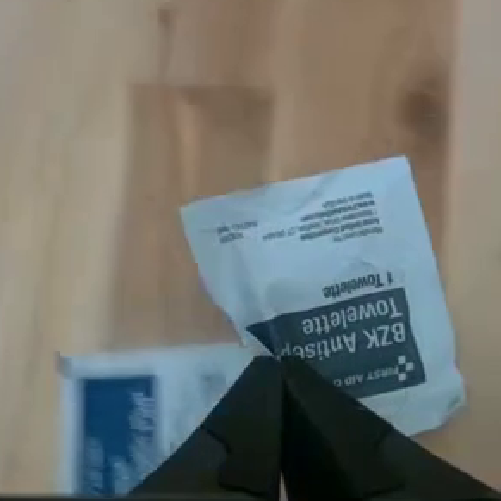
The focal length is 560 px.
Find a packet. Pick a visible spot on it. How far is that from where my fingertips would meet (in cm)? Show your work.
Where the fingertips would meet: pixel (280, 387), depth ≈ 11.0 cm
Packet: pixel (312, 247), depth ≈ 12.6 cm
Ahead = object depth − fingertip depth = 12.6 − 11.0 = 1.6 cm
Right of the fingertips ≈ 0.9 cm
Down from the fingertips ≈ -2.9 cm
Straight-line distance = √(ahead² + right² + down²) = √(1.6² + 0.9² + (-2.9)²) = 3.4 cm
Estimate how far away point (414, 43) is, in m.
0.141
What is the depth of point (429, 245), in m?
0.123
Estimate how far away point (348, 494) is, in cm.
6.3
